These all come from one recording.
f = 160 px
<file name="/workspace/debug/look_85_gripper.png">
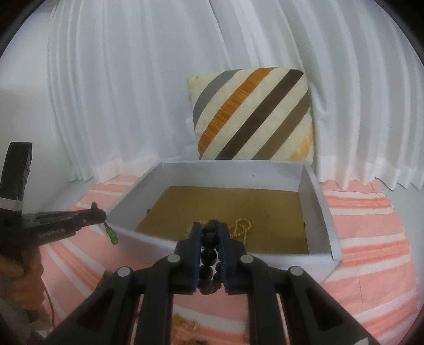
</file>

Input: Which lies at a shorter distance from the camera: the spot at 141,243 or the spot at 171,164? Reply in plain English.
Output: From the camera's viewpoint, the closer of the spot at 141,243 and the spot at 171,164 is the spot at 141,243.
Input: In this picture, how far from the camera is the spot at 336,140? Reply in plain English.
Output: Seen from the camera, the spot at 336,140 lies at a depth of 15.2 inches.
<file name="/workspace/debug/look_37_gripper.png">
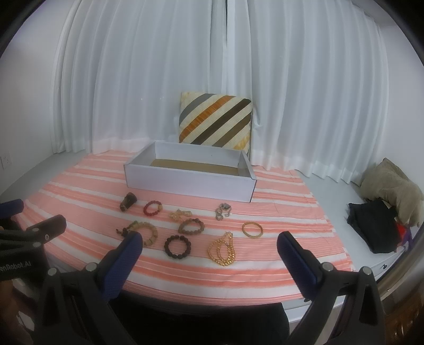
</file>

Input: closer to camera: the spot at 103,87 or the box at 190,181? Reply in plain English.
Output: Between the spot at 103,87 and the box at 190,181, the lens is nearest to the box at 190,181.
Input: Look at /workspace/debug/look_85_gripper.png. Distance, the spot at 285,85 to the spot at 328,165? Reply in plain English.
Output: distance from the spot at 285,85 to the spot at 328,165 is roughly 11.2 inches
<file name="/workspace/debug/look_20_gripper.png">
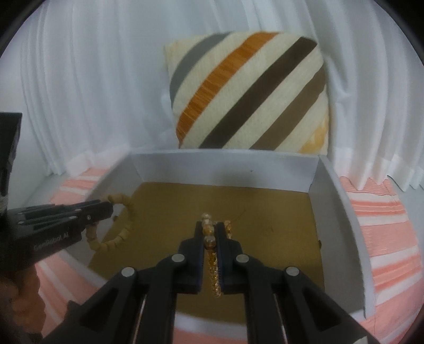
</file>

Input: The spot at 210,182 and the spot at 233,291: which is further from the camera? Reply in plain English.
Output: Of the spot at 210,182 and the spot at 233,291, the camera is farther from the spot at 210,182.
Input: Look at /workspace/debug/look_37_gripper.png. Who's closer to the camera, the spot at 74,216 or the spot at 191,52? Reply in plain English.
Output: Between the spot at 74,216 and the spot at 191,52, the one that comes first in depth is the spot at 74,216.
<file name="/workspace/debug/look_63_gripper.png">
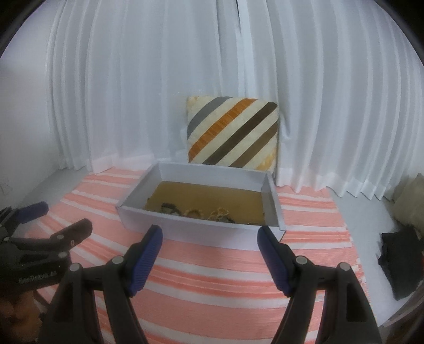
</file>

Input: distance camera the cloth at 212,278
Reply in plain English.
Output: The cloth at 212,278 has a depth from the camera of 14.2 inches.
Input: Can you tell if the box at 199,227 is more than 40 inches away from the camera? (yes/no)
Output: no
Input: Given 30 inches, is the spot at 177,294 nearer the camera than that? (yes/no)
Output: yes
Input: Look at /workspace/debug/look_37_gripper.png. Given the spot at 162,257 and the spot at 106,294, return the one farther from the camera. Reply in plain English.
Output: Measured from the camera, the farther of the spot at 162,257 and the spot at 106,294 is the spot at 162,257.
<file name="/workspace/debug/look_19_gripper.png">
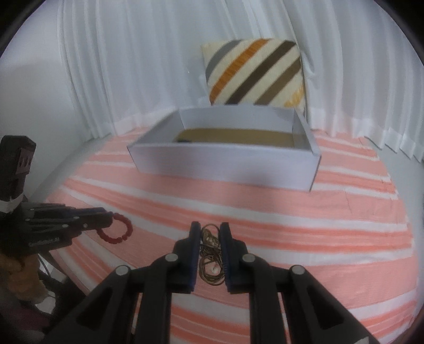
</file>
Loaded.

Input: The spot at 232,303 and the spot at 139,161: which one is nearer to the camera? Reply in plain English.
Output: Between the spot at 232,303 and the spot at 139,161, the one more in the foreground is the spot at 232,303.
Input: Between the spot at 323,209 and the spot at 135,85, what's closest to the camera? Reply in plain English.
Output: Of the spot at 323,209 and the spot at 135,85, the camera is closer to the spot at 323,209.
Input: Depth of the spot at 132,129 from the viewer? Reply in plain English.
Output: Looking through the camera, the spot at 132,129 is about 32.9 inches away.
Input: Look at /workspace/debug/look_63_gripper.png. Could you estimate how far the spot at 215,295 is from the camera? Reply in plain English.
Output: Measured from the camera, the spot at 215,295 is 12.7 inches away.
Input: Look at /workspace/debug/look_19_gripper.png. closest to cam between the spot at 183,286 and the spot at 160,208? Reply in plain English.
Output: Of the spot at 183,286 and the spot at 160,208, the one in front from the camera's view is the spot at 183,286.
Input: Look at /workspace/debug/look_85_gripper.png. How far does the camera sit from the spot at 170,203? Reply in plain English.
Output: The spot at 170,203 lies at roughly 19.5 inches from the camera.
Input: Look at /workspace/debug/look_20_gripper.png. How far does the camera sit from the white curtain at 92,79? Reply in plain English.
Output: The camera sees the white curtain at 92,79 at a depth of 12.9 inches.
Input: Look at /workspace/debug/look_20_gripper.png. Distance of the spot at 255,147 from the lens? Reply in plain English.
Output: Looking through the camera, the spot at 255,147 is about 12.4 inches away.
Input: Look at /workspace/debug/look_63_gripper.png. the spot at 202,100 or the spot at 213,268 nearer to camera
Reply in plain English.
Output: Between the spot at 202,100 and the spot at 213,268, the one closer to the camera is the spot at 213,268.
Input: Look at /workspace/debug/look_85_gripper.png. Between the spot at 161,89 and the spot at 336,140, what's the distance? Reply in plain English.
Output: The estimated distance from the spot at 336,140 to the spot at 161,89 is 23.4 inches.
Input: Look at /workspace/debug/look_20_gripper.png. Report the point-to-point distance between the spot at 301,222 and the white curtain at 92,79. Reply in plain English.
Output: The actual distance between the spot at 301,222 and the white curtain at 92,79 is close to 26.5 inches.
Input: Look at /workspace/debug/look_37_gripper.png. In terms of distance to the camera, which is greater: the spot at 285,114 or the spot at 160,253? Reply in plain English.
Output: Of the spot at 285,114 and the spot at 160,253, the camera is farther from the spot at 285,114.
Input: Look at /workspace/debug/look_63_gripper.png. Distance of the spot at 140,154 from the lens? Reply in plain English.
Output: The spot at 140,154 lies at roughly 29.7 inches from the camera.
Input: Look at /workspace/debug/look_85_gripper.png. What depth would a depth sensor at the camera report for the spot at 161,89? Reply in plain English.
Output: The depth of the spot at 161,89 is 18.3 inches.
